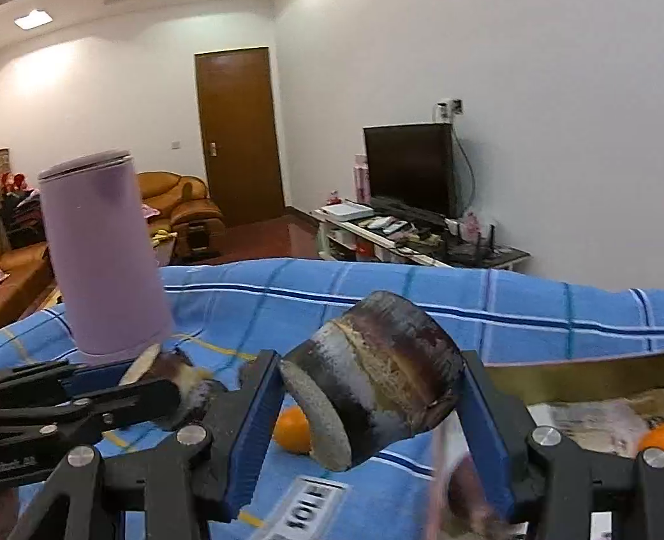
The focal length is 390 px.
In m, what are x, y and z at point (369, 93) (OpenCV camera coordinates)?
(0.237, -1.179, 2.431)

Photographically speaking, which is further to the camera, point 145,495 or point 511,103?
point 511,103

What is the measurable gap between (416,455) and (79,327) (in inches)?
15.38

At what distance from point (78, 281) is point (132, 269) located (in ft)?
0.222

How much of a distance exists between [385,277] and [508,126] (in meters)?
1.382

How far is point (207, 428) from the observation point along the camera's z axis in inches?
3.28

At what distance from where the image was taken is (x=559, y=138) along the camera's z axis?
122.1 centimetres

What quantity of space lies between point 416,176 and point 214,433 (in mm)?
1952

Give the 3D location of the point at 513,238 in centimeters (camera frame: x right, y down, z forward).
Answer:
(78.6, -13.5, 156.9)

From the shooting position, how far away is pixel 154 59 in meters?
3.677

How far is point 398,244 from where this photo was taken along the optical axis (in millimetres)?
1787

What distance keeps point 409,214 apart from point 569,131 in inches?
38.84

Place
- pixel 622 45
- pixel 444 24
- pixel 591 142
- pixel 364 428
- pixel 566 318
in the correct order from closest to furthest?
pixel 364 428, pixel 566 318, pixel 622 45, pixel 591 142, pixel 444 24

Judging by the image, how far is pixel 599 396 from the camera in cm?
24.2

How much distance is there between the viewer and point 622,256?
1076 mm

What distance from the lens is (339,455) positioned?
0.097 meters

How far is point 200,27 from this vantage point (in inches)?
148.21

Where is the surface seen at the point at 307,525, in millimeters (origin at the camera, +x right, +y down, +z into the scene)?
(-17, 151, 198)

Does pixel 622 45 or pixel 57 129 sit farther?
pixel 57 129

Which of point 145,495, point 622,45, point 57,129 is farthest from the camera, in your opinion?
point 57,129

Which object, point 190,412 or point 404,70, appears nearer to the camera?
point 190,412

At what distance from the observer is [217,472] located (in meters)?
0.074

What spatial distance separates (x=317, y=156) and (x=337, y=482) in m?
3.519
